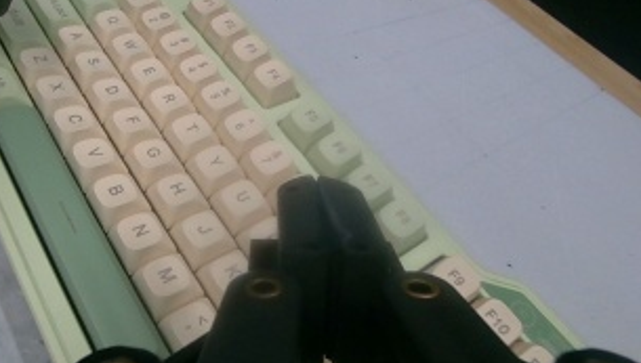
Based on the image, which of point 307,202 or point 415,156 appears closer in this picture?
point 307,202

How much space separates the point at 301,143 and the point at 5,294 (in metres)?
0.12

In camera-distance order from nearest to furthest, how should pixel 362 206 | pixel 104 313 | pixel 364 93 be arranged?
pixel 362 206
pixel 104 313
pixel 364 93

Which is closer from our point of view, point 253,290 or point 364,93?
point 253,290

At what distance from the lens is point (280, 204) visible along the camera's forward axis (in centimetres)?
10.1

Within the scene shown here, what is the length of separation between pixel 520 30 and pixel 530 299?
278 mm

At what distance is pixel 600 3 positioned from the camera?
5.158 ft

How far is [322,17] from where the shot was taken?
0.32 meters

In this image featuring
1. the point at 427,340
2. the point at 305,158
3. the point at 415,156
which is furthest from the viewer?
the point at 415,156

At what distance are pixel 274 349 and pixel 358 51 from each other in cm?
26.8

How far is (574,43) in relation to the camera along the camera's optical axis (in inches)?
17.06

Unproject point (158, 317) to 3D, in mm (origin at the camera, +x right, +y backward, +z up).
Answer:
(-50, -135, -42)

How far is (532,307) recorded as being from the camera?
172mm

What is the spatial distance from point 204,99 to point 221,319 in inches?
5.51

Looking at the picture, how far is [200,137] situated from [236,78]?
1.72 inches

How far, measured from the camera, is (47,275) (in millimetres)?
137

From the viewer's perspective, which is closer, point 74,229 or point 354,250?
point 354,250

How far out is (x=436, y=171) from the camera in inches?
9.96

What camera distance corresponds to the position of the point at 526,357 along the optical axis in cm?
14.6

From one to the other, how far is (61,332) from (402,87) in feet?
0.76

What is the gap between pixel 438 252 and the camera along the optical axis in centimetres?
17.6

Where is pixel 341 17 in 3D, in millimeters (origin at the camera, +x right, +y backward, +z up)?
(14, -323, 113)

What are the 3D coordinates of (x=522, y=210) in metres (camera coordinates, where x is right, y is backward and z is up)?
(0.106, -0.253, -0.016)
